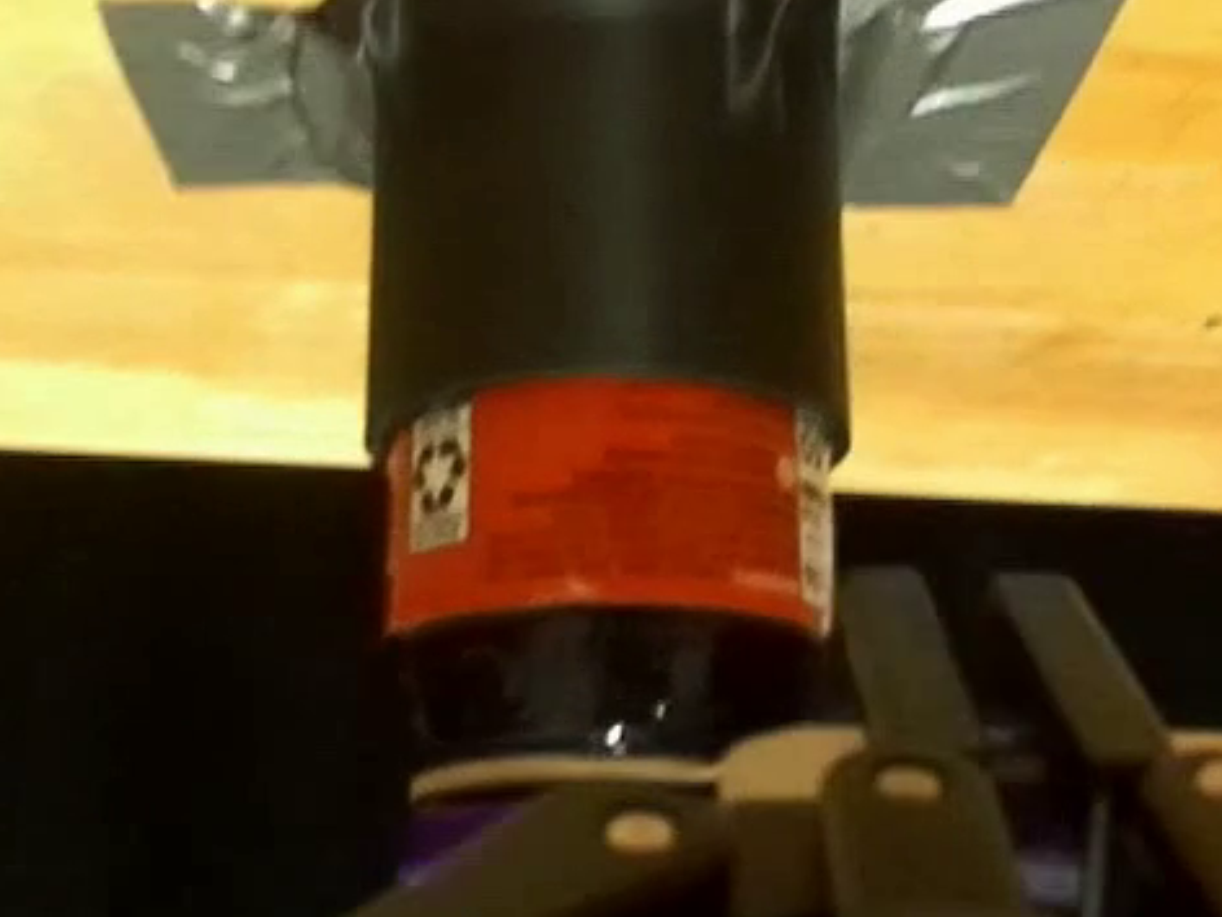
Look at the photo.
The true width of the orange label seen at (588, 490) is 3.3 cm.
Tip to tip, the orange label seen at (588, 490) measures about 6.7 cm.
